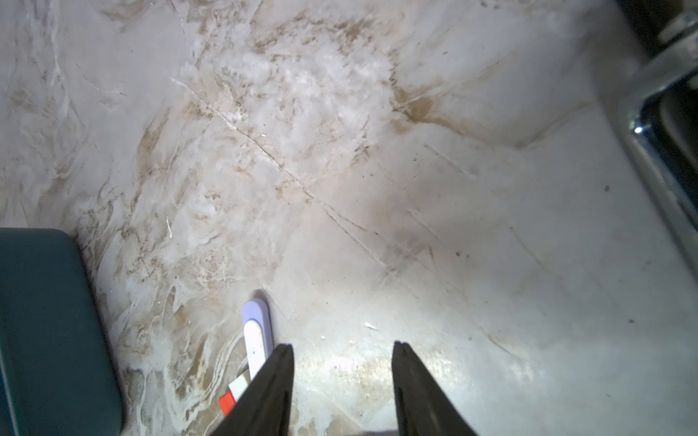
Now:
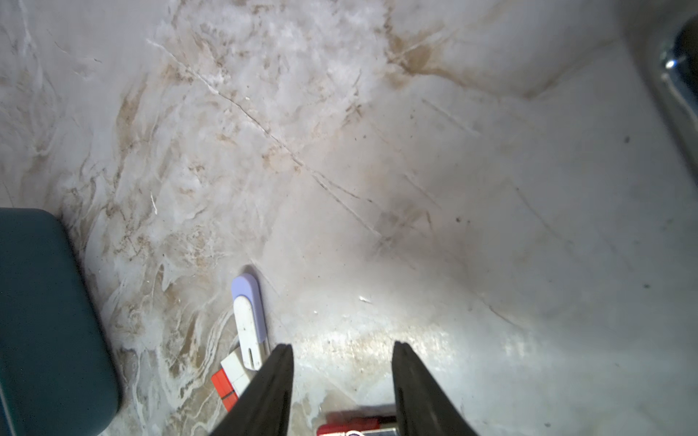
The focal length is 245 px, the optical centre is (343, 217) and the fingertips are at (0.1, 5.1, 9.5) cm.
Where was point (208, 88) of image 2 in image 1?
[227, 124]
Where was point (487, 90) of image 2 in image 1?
[482, 139]
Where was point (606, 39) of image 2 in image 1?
[584, 101]
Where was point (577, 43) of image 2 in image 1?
[559, 103]
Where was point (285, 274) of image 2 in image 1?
[294, 299]
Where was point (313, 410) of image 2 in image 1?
[319, 435]
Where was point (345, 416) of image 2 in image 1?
out of view
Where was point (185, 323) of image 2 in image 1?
[194, 345]
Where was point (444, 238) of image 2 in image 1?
[445, 270]
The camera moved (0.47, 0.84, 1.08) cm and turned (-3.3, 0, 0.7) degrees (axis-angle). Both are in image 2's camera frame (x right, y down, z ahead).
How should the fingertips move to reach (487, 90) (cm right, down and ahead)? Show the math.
In image 1: (482, 139)
Lens distortion: small
With the camera's turn undone = (482, 139) rotated by (3.3, 0, -0.7) degrees = (484, 121)
Disparity in y = 121 - 90 = 31 px
Pixels from centre = 121 - 217 = -96 px
Depth = (focal length * move down - pixels from centre * move ahead) / disparity = (245 * 0.84 - (-96) * 1.08) / 31 = (205.8 - (-103.68)) / 31 = 309.48 / 31 = 10.0 cm
Right of the camera ≈ 5.9 cm
Down from the camera ≈ -4.8 cm
Offset = (right, down, depth) - fingertips = (5.9, -4.8, 10.0) - (0.1, 5.1, 9.5) = (5.8, -9.9, 0.5) cm
Would closing now pinch that exact spot? no
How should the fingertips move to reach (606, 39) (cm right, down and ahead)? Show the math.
In image 1: (584, 101)
Lens distortion: small
With the camera's turn undone = (584, 101) rotated by (3.3, 0, -0.7) degrees = (590, 80)
Disparity in y = 80 - 39 = 41 px
Pixels from centre = 80 - 217 = -137 px
Depth = (focal length * move down - pixels from centre * move ahead) / disparity = (245 * 0.84 - (-137) * 1.08) / 41 = (205.8 - (-147.96)) / 41 = 353.76 / 41 = 8.6 cm
Right of the camera ≈ 9.3 cm
Down from the camera ≈ -5.9 cm
Offset = (right, down, depth) - fingertips = (9.3, -5.9, 8.6) - (0.1, 5.1, 9.5) = (9.2, -11.0, -0.9) cm
Would closing now pinch that exact spot? no
